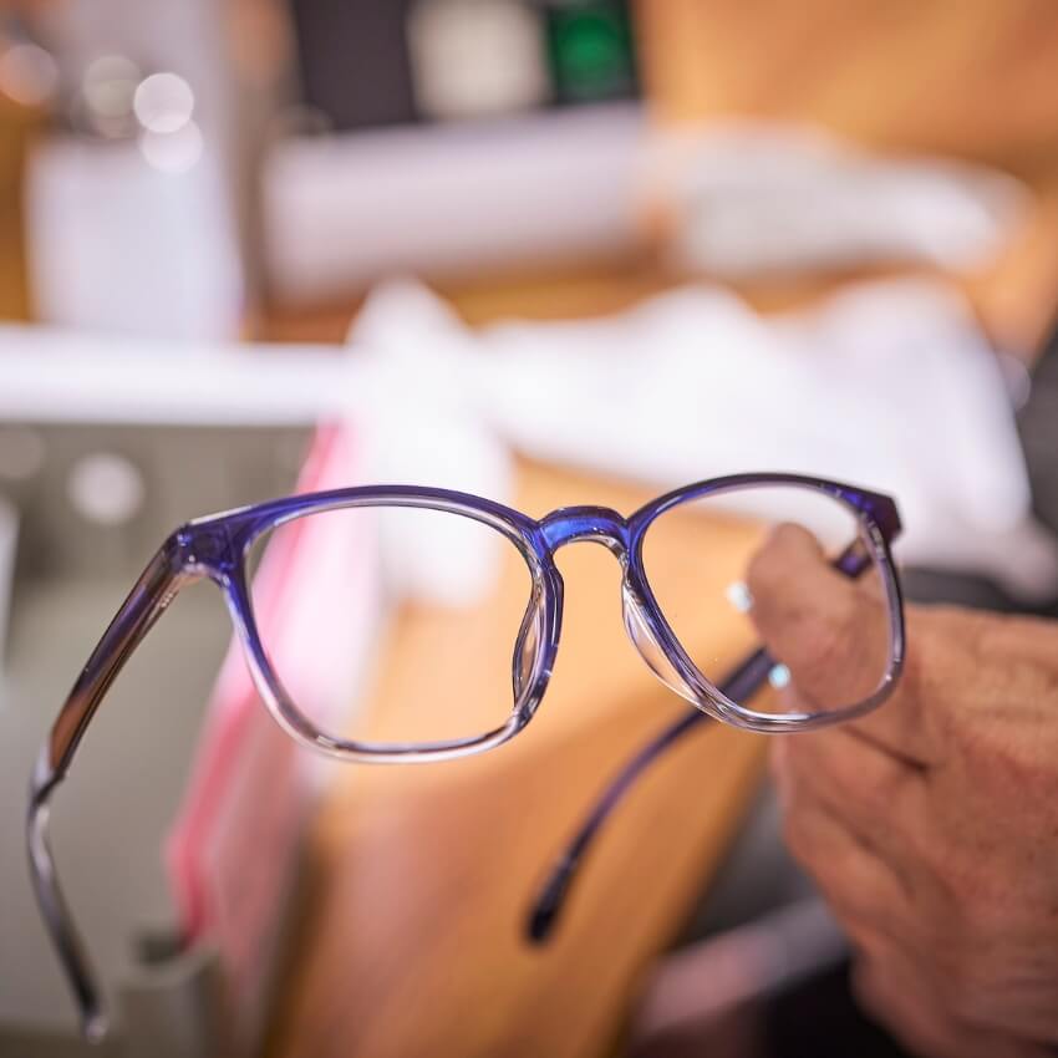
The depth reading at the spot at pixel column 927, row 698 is 0.345m.
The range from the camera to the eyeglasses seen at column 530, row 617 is 0.336m.
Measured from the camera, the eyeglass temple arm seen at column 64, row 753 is 0.331m away.
